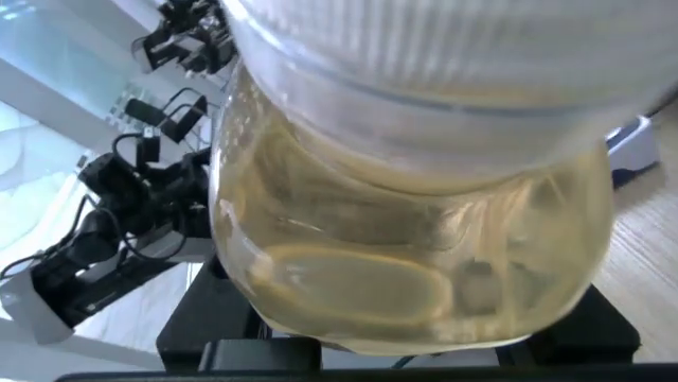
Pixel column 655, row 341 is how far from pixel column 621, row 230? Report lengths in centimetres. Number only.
10.8

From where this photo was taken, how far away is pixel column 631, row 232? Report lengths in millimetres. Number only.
348

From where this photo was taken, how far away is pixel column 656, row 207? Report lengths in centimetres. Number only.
34.9

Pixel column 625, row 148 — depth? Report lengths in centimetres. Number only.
36.1

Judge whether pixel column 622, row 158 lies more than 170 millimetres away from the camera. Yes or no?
Yes.

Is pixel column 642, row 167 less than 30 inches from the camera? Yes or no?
Yes.

